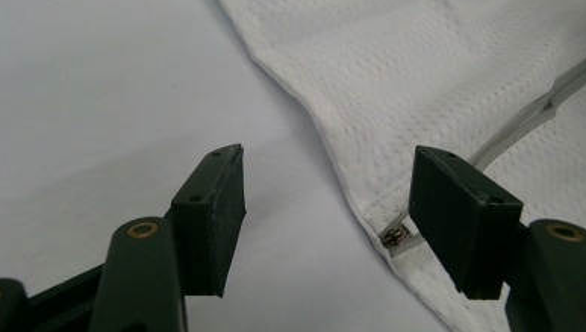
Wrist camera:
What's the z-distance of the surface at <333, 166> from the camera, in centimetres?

around 15.6 cm

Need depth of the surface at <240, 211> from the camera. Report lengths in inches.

around 4.0 in

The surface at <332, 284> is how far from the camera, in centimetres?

around 13.8 cm

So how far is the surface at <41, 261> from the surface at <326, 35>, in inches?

around 6.4 in

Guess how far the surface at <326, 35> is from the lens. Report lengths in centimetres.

around 17.9 cm

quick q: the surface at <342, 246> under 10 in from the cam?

yes

